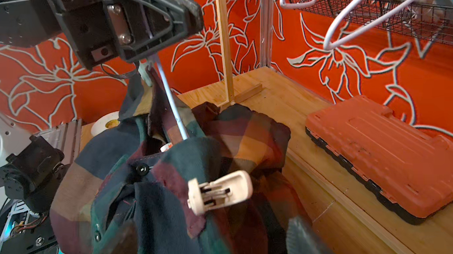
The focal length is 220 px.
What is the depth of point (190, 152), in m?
0.15
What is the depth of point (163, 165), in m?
0.16
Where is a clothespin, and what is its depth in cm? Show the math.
Position in the image: (220, 191)
Edge pixels: (188, 198), (252, 186)
Span in the image = √((252 - 188)² + (198 - 186)²) = 65 px
Actual span ≈ 3.7 cm
Depth = focal length × actual span / span in the image = 220 × 3.7 / 65 = 12.5 cm
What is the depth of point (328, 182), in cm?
44.8
